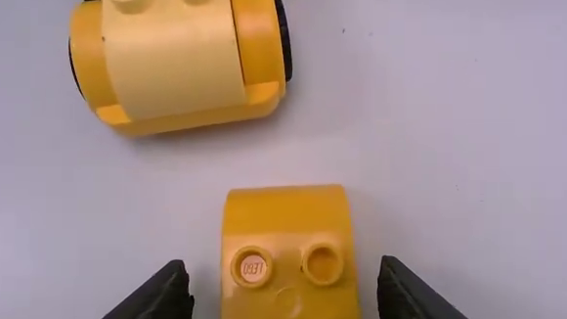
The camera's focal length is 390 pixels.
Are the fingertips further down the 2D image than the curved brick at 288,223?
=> yes
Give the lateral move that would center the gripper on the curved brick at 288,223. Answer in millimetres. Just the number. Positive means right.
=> 1
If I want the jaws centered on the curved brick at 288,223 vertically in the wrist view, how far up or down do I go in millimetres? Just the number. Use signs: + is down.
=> -15
